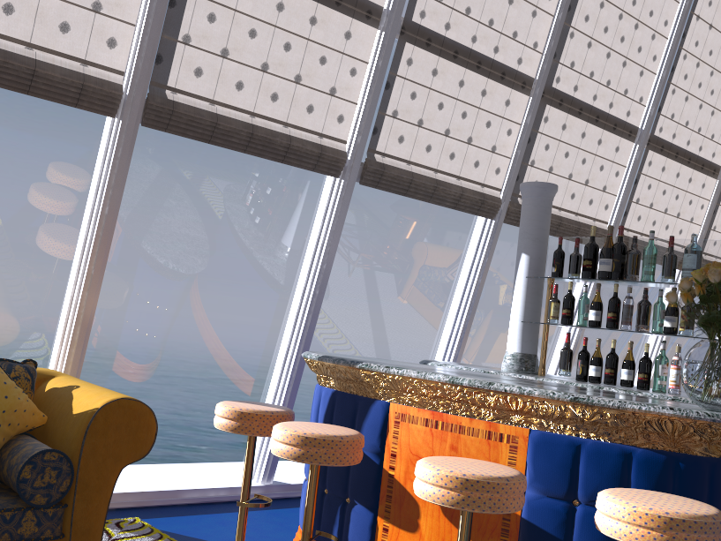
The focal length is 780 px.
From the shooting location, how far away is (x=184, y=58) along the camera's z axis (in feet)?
13.7

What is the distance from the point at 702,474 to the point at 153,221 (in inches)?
914

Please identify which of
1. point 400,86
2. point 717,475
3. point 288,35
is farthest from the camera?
point 400,86

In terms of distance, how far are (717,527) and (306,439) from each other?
1486 millimetres

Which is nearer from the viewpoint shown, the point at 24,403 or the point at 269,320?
the point at 24,403

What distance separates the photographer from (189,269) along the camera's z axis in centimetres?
2504

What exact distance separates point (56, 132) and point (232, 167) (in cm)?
551

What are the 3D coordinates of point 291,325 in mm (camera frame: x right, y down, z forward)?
(-459, 365, 5205)

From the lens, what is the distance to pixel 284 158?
4703 millimetres

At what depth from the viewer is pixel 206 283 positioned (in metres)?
25.2

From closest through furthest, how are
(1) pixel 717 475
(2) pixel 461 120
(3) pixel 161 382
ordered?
(1) pixel 717 475 → (2) pixel 461 120 → (3) pixel 161 382

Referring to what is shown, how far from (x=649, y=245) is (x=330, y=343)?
75.5 ft

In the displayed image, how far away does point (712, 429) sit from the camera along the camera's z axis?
110 inches

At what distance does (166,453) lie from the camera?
83.2 ft

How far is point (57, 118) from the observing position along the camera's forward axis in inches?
940

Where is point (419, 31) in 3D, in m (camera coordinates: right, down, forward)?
(0.38, -1.55, 5.10)

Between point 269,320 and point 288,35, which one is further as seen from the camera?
point 269,320

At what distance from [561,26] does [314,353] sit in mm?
3382

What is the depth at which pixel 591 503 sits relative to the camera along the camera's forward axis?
9.69 ft

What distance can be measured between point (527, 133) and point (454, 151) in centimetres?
71

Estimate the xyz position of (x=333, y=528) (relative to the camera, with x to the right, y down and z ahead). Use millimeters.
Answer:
(-130, 1230, 3716)

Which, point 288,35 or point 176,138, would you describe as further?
point 176,138

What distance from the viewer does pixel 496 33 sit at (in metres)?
5.52
